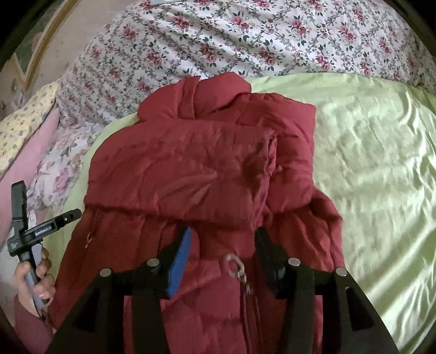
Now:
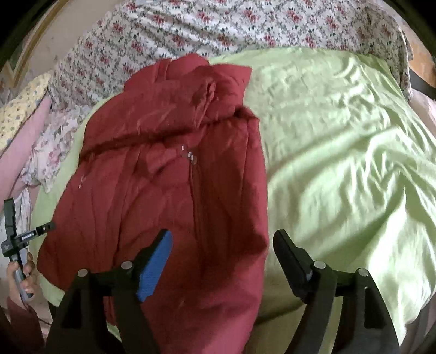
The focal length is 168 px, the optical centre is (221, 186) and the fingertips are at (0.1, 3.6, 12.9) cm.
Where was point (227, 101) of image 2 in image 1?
[298, 179]
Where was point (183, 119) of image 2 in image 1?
[231, 211]
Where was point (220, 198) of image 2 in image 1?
out of view
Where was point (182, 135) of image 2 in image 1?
[227, 232]
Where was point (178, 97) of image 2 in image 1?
[219, 160]
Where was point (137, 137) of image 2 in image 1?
[156, 215]
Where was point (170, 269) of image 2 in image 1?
out of view
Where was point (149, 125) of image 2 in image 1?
[174, 206]
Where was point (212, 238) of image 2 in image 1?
out of view
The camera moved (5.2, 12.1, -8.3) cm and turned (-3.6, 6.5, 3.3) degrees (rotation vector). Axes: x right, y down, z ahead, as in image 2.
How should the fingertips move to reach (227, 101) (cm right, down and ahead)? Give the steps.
Match in image 1: (298, 179)
Lens distortion: too large to triangulate
Depth by eye ~ 26.2 cm
Right of the camera ~ 1.0 cm
Down from the camera ~ -14.6 cm
Offset = (right, down, depth) - fingertips = (1.0, -14.6, 26.2) - (0.1, 3.6, 12.9) = (0.9, -18.2, 13.3) cm
Is that point where the fingertips would close? no
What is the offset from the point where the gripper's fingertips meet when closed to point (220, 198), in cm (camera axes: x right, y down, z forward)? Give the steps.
Match in image 1: out of view, so can't triangulate
Depth by eye ~ 16.6 cm
Right of the camera = (x - centre x) * depth / focal length = (220 - 221) * 16.6 / 168 = -0.1 cm
Down from the camera = (y - centre y) * depth / focal length = (198 - 186) * 16.6 / 168 = 1.2 cm
Offset = (right, down, depth) - fingertips = (-0.1, 1.2, 16.6) - (0.1, 3.6, 12.9) = (-0.2, -2.4, 3.7) cm
Is that point where the fingertips would close? no
